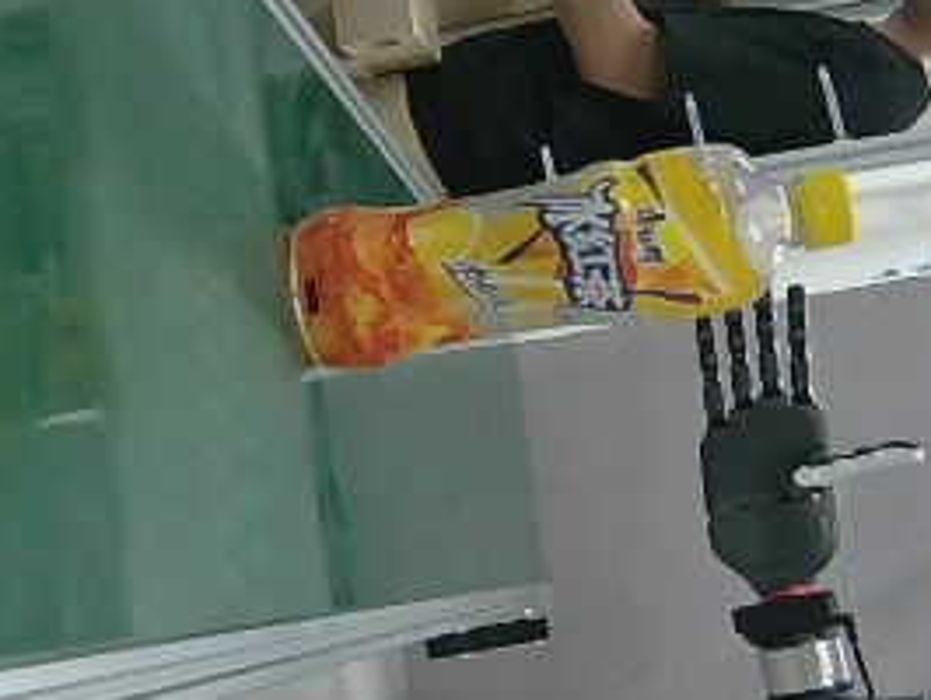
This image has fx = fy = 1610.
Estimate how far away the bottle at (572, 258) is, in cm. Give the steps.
True size: about 5.9 cm
Edges: (559, 178), (583, 320)
Size in pixels = sqrt((583 - 559)^2 + (320 - 178)^2) = 144 px
Distance = focal length * true size / size in pixels = 1610 * 5.9 / 144 = 66.0 cm
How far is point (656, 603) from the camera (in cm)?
171.1
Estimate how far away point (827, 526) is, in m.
1.374
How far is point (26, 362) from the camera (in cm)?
34.9
